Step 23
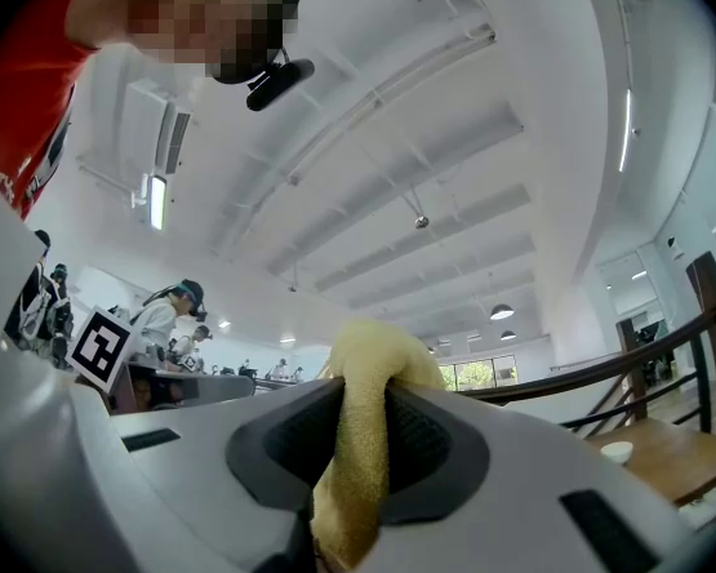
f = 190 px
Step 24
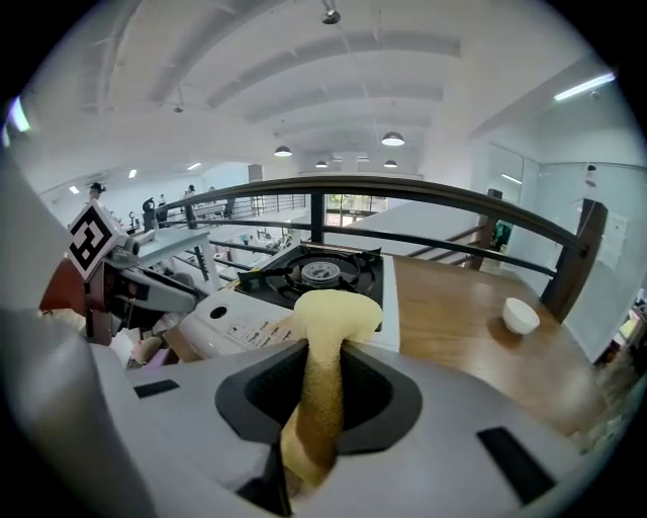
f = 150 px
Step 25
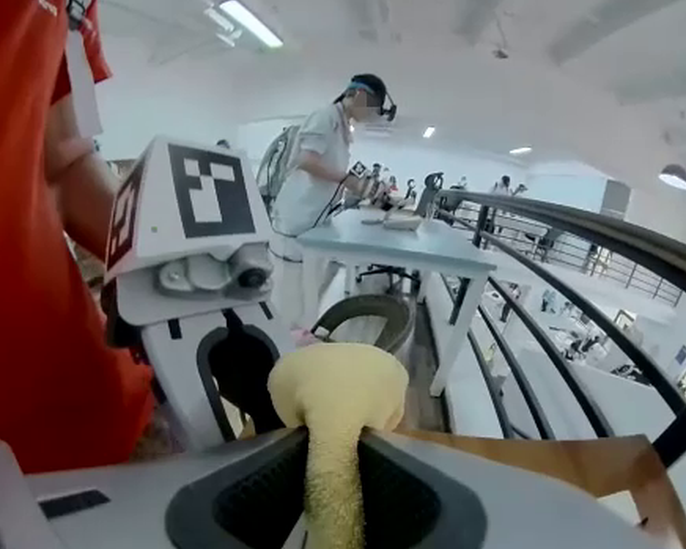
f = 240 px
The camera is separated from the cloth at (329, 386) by 0.1 m.
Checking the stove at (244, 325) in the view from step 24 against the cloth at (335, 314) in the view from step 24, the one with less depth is the cloth.
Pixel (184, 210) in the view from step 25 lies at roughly 0.1 m from the camera.
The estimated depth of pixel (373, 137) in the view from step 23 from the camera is 2.1 m.
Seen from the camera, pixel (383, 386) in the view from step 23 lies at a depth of 0.1 m.
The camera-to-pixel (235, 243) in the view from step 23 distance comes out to 3.5 m.
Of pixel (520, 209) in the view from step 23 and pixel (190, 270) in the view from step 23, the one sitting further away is pixel (190, 270) in the view from step 23.
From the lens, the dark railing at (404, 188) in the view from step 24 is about 0.5 m away.
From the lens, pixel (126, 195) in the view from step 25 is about 0.1 m away.
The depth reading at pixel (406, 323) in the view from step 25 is 0.6 m.
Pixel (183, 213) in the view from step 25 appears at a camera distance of 0.1 m.
